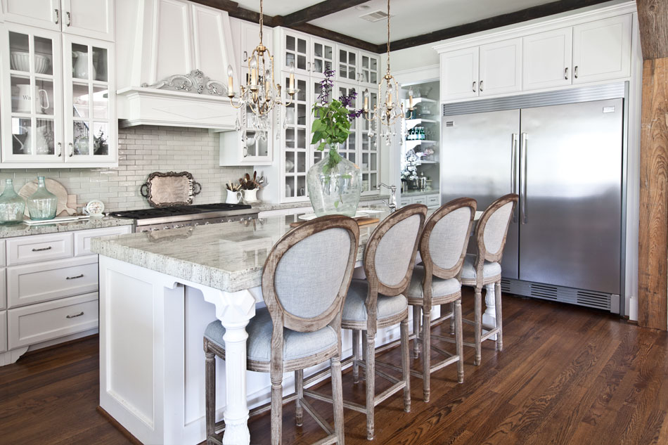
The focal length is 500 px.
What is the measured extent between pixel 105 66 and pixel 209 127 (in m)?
0.93

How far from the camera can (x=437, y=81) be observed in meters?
7.02

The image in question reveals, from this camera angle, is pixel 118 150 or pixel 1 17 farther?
pixel 118 150

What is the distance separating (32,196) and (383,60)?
4296 millimetres

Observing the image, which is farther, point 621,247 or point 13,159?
point 621,247

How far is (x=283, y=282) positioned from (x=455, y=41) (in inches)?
156

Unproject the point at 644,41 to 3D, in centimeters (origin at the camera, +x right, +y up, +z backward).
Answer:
(225, 131, -362)

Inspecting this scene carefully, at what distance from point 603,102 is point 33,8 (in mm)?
4330

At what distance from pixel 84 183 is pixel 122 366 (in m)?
2.21

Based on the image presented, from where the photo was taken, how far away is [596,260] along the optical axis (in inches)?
166

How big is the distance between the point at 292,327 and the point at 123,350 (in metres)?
0.97

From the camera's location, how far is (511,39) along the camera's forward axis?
455cm

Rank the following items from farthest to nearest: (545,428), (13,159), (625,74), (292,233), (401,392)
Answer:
(625,74) > (13,159) > (401,392) > (545,428) > (292,233)

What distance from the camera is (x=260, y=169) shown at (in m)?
5.27

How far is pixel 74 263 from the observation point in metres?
3.46

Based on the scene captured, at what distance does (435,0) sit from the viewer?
15.0ft

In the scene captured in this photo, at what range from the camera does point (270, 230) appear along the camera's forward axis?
2.67 metres

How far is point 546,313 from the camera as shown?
13.9ft

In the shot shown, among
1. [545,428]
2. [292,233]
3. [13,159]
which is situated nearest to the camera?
[292,233]

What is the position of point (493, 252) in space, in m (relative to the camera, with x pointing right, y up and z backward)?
(1.01, -0.19, -3.16)

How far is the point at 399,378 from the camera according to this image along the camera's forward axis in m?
2.85

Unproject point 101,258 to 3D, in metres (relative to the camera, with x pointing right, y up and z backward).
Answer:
(-1.12, -0.17, -2.41)

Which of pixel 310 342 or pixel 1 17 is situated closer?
pixel 310 342
